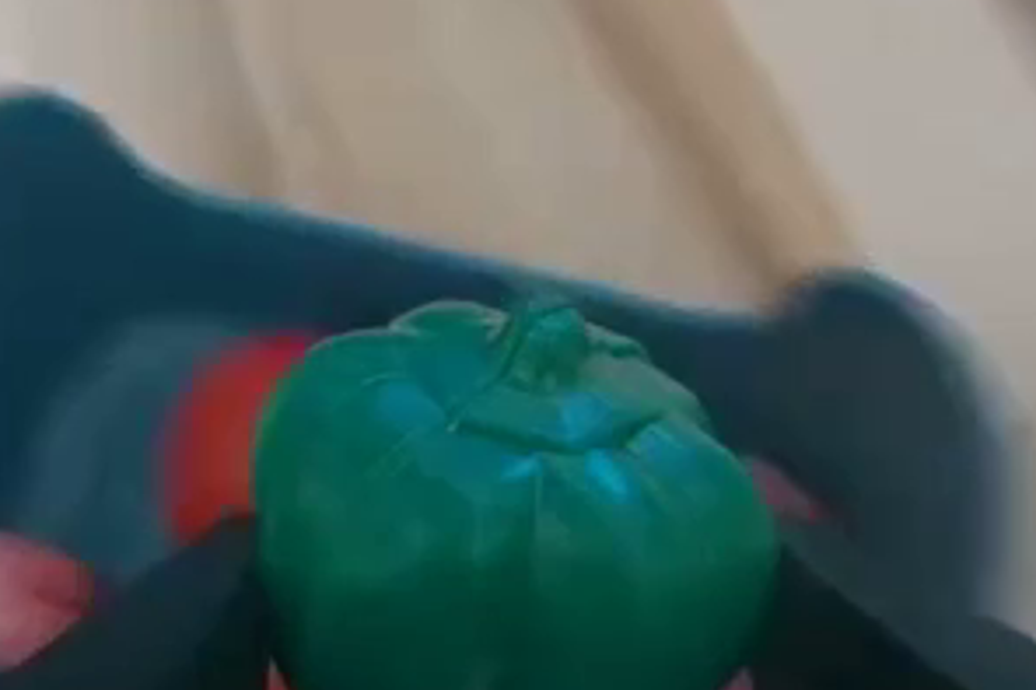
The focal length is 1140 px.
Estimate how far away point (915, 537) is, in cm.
12.9
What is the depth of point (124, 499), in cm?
19.4
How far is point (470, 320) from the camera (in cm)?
10.1
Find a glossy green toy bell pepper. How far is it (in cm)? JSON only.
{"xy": [509, 572], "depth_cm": 8.5}
